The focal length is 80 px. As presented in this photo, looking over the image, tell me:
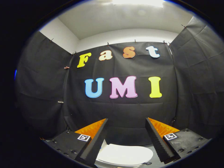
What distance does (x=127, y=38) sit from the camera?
176.9cm

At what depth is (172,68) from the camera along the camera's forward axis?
0.787m

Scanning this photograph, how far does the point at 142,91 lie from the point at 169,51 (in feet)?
2.939

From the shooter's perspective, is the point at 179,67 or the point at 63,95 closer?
the point at 179,67

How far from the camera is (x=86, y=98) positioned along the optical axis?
41.93 inches

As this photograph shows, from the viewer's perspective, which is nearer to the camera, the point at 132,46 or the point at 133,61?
the point at 133,61

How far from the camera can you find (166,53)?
88.0 cm

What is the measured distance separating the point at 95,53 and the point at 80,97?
2.974ft

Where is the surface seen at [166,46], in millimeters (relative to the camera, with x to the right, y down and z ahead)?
(888, -770, 916)

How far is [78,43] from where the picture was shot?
2.551m

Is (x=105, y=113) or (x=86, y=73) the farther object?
(x=86, y=73)

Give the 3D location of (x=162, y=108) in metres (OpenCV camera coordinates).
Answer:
(0.572, 0.328, 0.705)

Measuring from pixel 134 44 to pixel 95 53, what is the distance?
744 millimetres

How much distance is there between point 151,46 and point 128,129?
1479 millimetres

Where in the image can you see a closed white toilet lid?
(125, 154)

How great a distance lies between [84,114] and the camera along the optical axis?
100.5cm

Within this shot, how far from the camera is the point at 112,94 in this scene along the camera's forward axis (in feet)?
3.103

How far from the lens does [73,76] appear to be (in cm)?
130.5
